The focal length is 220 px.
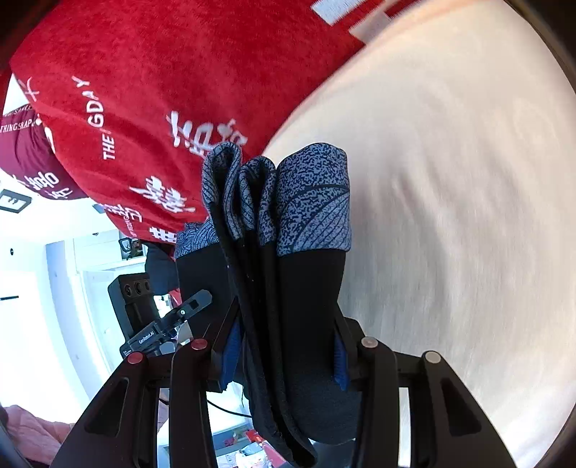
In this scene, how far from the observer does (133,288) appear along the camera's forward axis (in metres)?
0.267

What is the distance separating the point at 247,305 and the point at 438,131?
18.1 cm

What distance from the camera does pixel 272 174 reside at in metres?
0.103

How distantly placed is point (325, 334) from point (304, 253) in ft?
0.125

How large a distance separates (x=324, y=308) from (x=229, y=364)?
0.156 feet

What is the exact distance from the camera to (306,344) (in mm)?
92

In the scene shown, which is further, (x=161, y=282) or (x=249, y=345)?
(x=161, y=282)

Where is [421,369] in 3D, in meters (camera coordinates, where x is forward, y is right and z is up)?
(0.063, 0.054, -0.050)

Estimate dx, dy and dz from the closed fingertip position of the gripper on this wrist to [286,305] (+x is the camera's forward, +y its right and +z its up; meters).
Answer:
(-0.034, 0.000, 0.008)

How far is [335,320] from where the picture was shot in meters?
0.095

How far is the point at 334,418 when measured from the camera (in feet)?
0.301

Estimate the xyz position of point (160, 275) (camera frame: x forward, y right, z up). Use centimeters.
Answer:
(145.5, -91.8, -25.1)

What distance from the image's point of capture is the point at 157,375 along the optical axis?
62 mm

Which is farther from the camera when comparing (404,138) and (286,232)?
(404,138)

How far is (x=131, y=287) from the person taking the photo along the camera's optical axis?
262 mm

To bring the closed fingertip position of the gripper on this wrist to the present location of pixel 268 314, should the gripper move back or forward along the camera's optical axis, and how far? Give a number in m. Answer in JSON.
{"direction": "back", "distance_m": 0.032}

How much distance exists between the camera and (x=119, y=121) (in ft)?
0.879

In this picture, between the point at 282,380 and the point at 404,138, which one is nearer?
the point at 282,380

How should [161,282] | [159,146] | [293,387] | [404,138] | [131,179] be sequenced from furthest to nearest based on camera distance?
[161,282]
[131,179]
[159,146]
[404,138]
[293,387]

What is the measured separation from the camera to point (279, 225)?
99 millimetres

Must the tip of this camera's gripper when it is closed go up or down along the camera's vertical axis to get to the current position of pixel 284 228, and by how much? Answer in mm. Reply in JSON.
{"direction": "up", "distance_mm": 42}

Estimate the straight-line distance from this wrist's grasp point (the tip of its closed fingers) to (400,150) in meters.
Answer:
0.156

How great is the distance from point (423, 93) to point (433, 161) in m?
0.062

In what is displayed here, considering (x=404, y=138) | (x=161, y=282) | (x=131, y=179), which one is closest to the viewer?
(x=404, y=138)

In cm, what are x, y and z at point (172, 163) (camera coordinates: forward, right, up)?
(40.5, -23.3, 16.3)

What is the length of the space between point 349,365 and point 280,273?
1.95 inches

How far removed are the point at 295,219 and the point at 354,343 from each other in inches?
2.31
